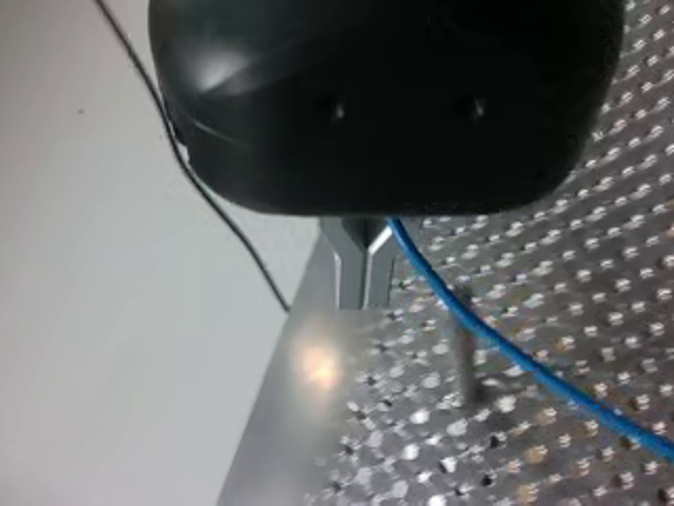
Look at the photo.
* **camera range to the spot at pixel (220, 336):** 107.8 centimetres.
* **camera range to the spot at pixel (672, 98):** 38.9 centimetres.
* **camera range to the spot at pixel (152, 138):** 130.5 centimetres.
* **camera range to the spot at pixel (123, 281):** 116.9 centimetres.
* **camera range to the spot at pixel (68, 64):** 146.6 centimetres.
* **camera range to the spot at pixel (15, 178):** 135.7 centimetres.
